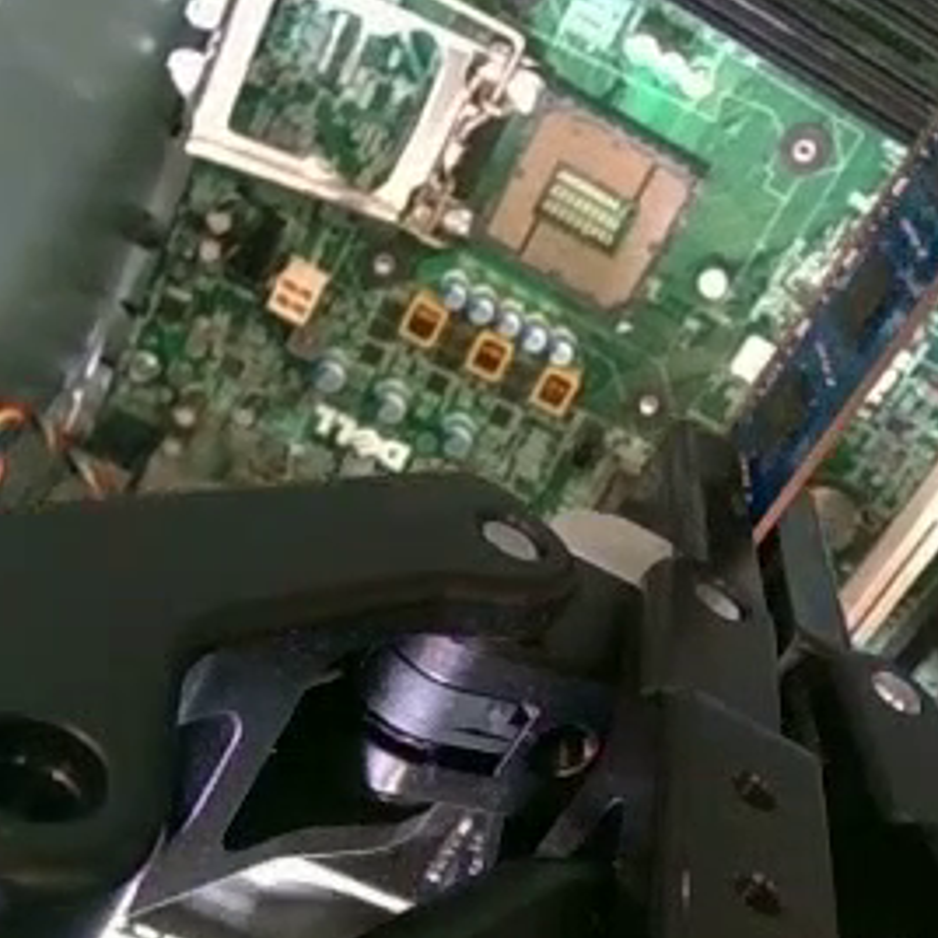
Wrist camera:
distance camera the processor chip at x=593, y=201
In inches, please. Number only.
13
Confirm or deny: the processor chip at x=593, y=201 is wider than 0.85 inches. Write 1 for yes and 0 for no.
1
